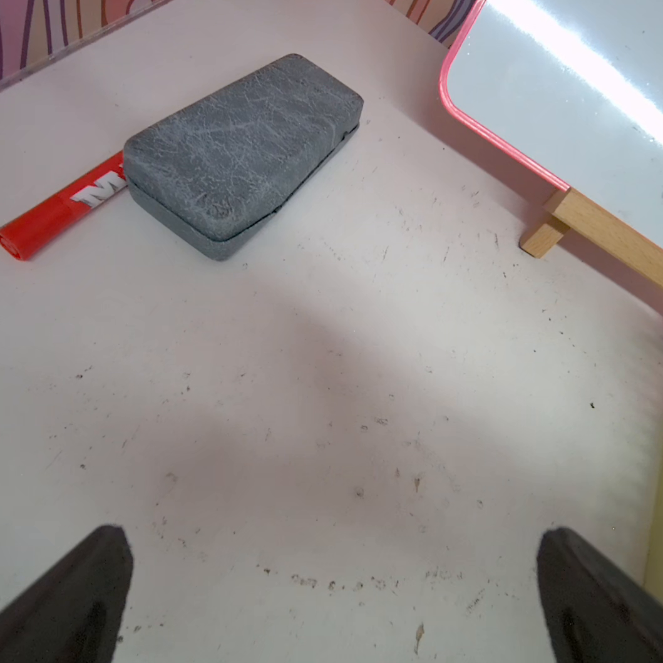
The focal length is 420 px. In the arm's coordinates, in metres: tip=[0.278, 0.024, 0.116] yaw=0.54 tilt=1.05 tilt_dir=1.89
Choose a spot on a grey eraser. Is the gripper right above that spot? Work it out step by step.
Grey eraser: pixel (248, 148)
Spot straight below the gripper: (246, 567)
Gap right in the picture ≈ -0.028 m
Gap up in the picture ≈ 0.193 m
Picture right, in the arm's axes = (cos(yaw), sin(yaw)) = (cos(0.54), sin(0.54)) = (0.858, 0.514)
Picture up, in the arm's axes = (-sin(yaw), cos(yaw)) = (-0.514, 0.858)
Move = gap right × picture right + gap up × picture up = -0.028 × (0.858, 0.514) + 0.193 × (-0.514, 0.858) = (-0.123, 0.151) m
Target = tip + move = (0.278, 0.024) + (-0.123, 0.151) = (0.155, 0.175) m
Distance to move = √((-0.123)² + 0.151²) = 0.195 m
Lined up (within 0.02 m)? 0.195 ≥ 0.02, so no
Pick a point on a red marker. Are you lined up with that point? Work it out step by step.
Red marker: pixel (54, 211)
Spot straight below the gripper: (246, 567)
Gap right in the picture ≈ -0.111 m
Gap up in the picture ≈ 0.138 m
Picture right, in the arm's axes = (cos(yaw), sin(yaw)) = (cos(0.54), sin(0.54)) = (0.858, 0.514)
Picture up, in the arm's axes = (-sin(yaw), cos(yaw)) = (-0.514, 0.858)
Move = gap right × picture right + gap up × picture up = -0.111 × (0.858, 0.514) + 0.138 × (-0.514, 0.858) = (-0.166, 0.061) m
Target = tip + move = (0.278, 0.024) + (-0.166, 0.061) = (0.112, 0.085) m
Distance to move = √((-0.166)² + 0.061²) = 0.177 m
Lined up (within 0.02 m)? 0.177 ≥ 0.02, so no
